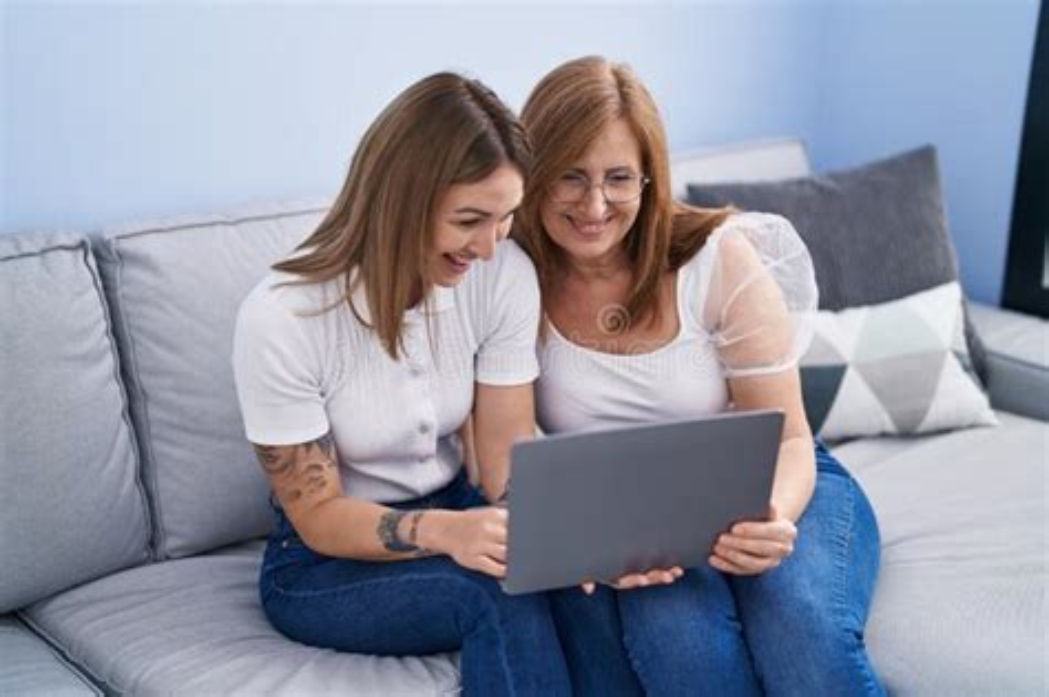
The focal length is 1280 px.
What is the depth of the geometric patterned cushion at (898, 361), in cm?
207.0
